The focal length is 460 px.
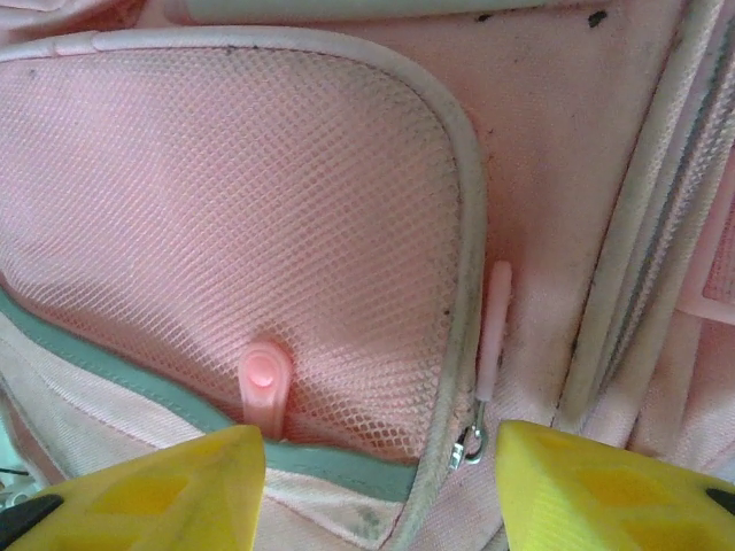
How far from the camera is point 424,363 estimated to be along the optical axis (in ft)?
0.312

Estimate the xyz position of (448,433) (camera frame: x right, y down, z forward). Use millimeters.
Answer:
(18, 33, 98)

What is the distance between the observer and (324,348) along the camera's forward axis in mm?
101

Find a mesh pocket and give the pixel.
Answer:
(231, 207)

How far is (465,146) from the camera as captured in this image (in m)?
0.089

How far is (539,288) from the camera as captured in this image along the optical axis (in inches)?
3.90

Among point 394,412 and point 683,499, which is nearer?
point 683,499

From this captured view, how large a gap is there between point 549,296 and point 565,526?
5.0cm

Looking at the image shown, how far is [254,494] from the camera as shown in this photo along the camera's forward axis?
88mm

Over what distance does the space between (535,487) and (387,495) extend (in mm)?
39

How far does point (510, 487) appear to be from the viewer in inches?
3.29

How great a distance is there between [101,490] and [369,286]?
5.8cm

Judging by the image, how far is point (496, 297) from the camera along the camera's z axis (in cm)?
9.9

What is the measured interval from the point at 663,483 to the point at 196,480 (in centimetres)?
6.8

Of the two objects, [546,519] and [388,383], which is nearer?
[546,519]

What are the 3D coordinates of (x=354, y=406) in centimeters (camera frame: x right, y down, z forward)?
(-0.3, 2.8, 10.1)

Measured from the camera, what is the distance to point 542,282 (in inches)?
3.89
